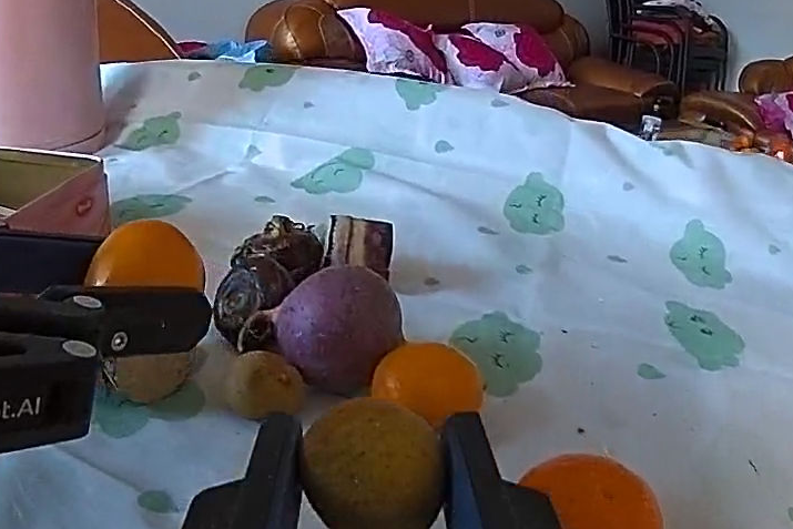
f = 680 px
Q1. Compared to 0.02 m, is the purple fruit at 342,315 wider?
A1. Yes.

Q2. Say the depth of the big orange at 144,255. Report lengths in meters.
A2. 0.187 m.

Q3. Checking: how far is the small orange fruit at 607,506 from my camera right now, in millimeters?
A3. 172 mm.

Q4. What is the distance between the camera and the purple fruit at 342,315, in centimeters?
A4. 24.7 cm.

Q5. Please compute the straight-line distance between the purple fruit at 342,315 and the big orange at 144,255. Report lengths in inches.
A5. 3.3 in.

